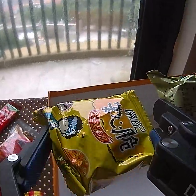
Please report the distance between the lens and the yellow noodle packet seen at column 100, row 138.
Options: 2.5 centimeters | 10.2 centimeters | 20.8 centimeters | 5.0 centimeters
10.2 centimeters
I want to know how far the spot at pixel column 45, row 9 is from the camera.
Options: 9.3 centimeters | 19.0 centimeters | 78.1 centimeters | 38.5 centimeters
38.5 centimeters
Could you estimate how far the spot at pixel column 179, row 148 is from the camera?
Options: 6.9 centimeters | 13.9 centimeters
6.9 centimeters
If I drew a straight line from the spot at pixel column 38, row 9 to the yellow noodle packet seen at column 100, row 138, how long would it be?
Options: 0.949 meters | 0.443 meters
0.443 meters
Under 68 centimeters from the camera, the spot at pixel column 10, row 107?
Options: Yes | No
Yes
